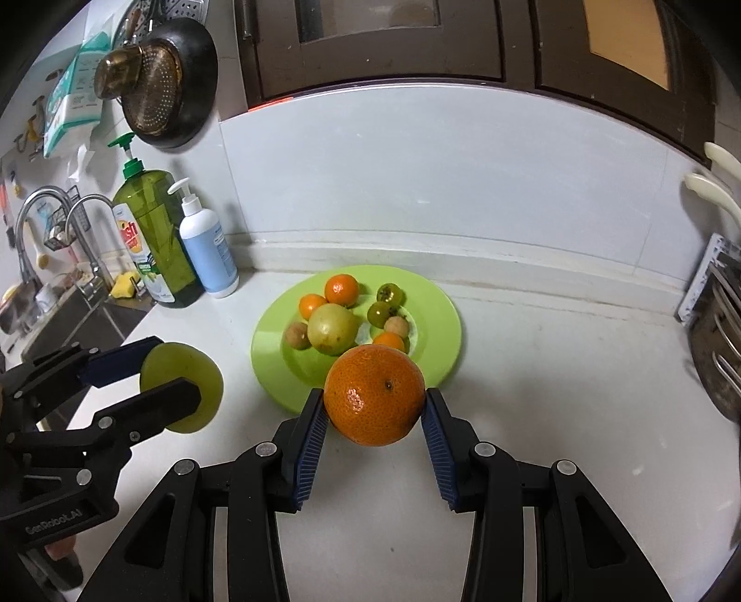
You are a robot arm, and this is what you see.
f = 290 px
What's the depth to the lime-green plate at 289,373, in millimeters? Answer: 268mm
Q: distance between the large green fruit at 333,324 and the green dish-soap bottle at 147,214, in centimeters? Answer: 31.3cm
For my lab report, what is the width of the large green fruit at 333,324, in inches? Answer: 1.8in
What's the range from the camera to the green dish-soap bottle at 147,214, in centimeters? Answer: 28.2cm
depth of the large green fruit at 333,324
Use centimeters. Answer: 26.2cm
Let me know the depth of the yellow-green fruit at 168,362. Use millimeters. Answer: 110mm
